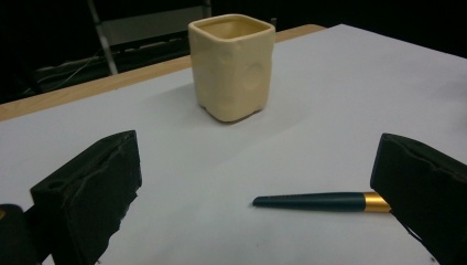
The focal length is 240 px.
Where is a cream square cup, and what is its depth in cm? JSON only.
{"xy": [227, 86], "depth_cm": 27.4}
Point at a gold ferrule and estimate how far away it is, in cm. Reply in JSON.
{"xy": [377, 204], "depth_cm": 20.9}
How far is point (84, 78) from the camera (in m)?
1.720
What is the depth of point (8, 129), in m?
0.306
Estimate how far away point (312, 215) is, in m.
0.217
